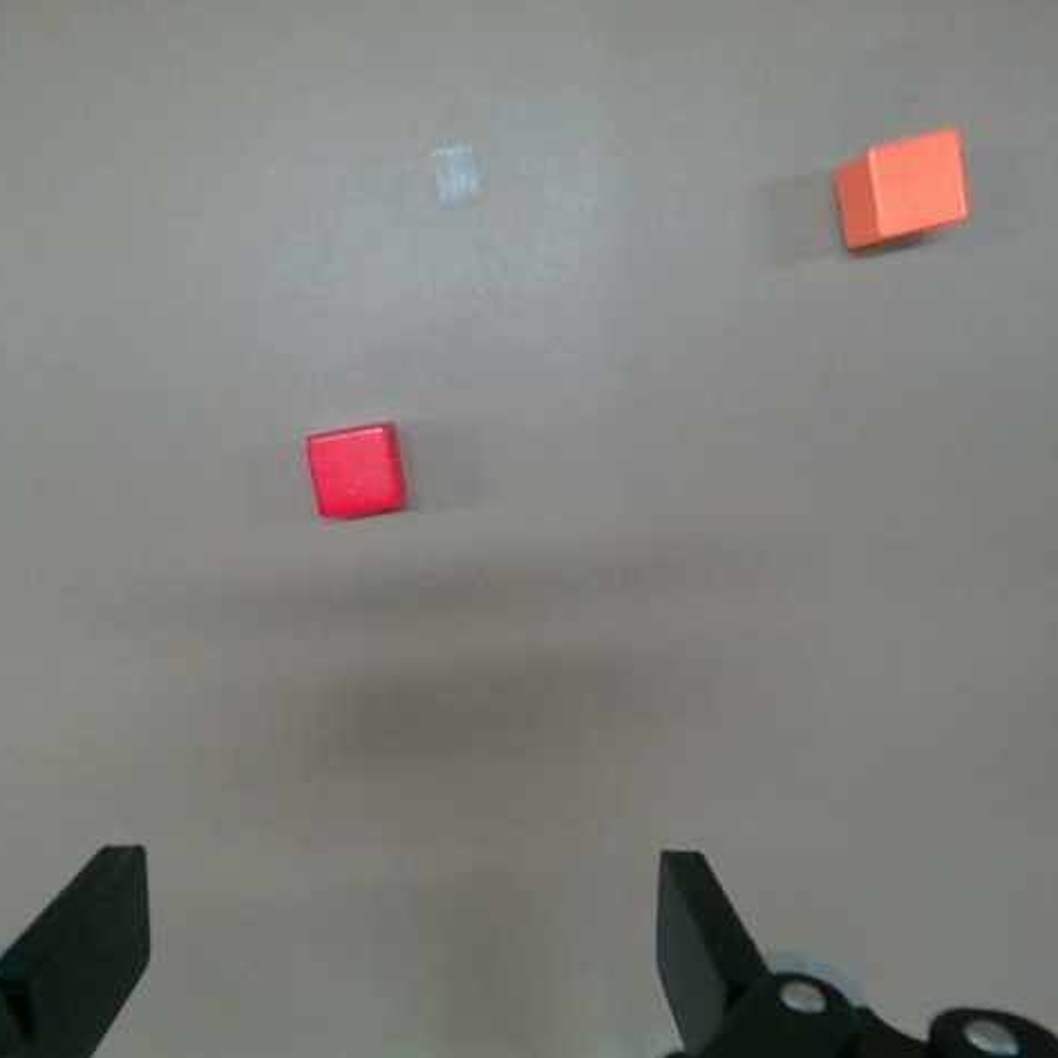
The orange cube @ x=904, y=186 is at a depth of 48 centimeters.
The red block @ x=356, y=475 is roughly 5 centimeters across.
